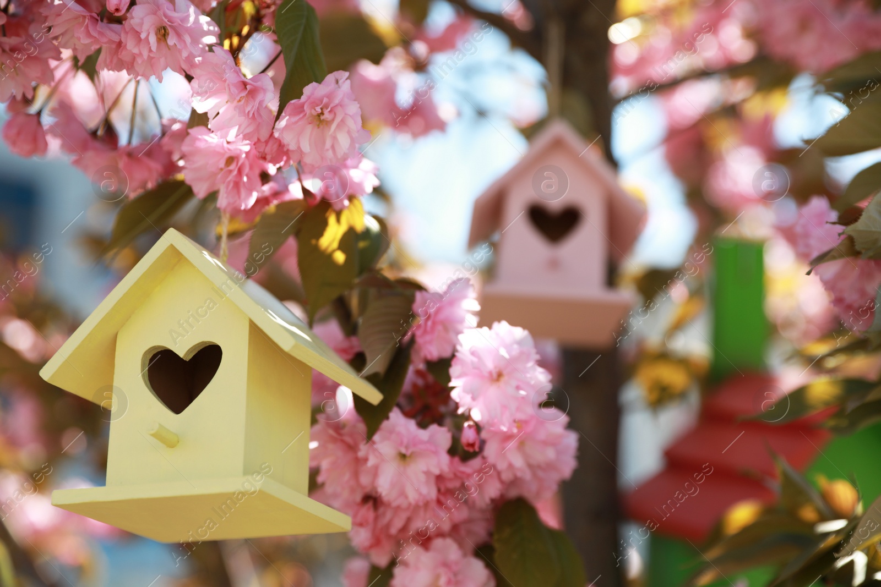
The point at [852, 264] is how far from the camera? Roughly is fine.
62 centimetres.
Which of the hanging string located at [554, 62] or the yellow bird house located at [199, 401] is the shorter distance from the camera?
The yellow bird house.
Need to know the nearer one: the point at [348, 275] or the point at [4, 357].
The point at [348, 275].
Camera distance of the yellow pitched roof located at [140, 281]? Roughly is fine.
59 centimetres.
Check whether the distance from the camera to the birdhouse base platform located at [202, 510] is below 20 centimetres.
Nope.
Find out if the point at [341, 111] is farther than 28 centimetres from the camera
Yep.
